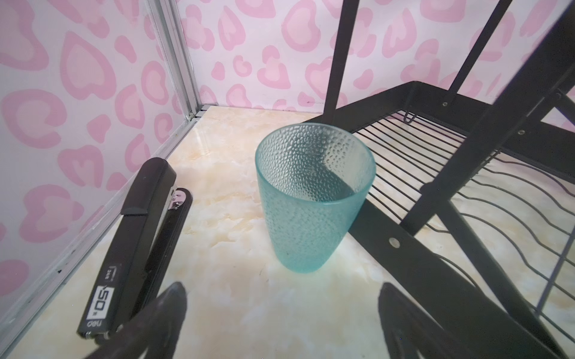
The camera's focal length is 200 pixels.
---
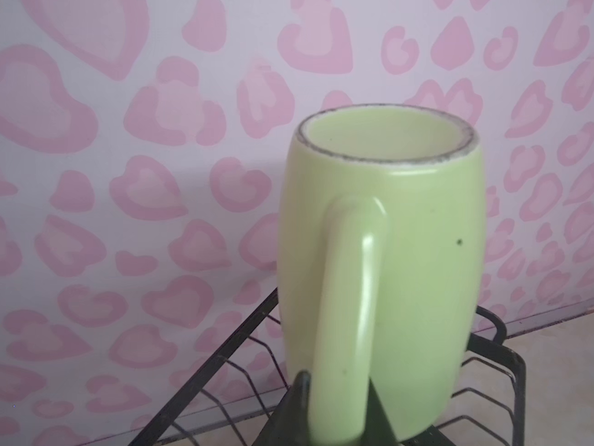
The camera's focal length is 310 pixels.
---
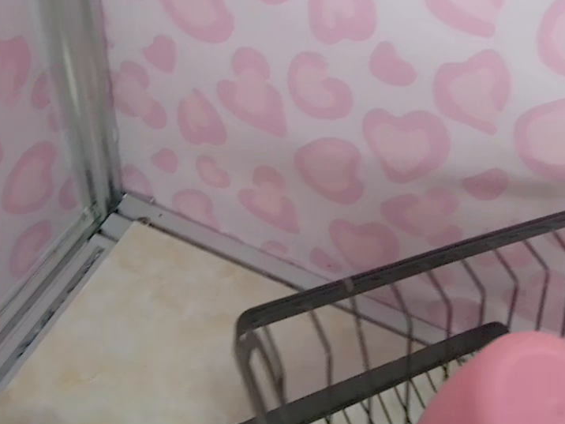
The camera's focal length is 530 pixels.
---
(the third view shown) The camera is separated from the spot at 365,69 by 401mm.
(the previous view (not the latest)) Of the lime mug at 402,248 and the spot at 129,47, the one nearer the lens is the lime mug at 402,248.
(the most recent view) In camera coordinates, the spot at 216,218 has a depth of 596mm.
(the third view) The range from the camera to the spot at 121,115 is 549mm.
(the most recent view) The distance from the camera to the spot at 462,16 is 346mm.
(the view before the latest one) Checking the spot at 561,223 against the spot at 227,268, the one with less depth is the spot at 227,268.
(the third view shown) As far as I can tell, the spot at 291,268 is 583mm from the camera.
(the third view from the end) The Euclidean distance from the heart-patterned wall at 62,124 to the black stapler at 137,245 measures 203mm.
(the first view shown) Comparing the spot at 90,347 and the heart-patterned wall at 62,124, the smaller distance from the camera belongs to the spot at 90,347.
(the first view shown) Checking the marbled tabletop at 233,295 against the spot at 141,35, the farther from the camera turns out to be the spot at 141,35.
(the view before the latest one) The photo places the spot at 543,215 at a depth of 425mm.
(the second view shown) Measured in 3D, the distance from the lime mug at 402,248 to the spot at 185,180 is 261mm.
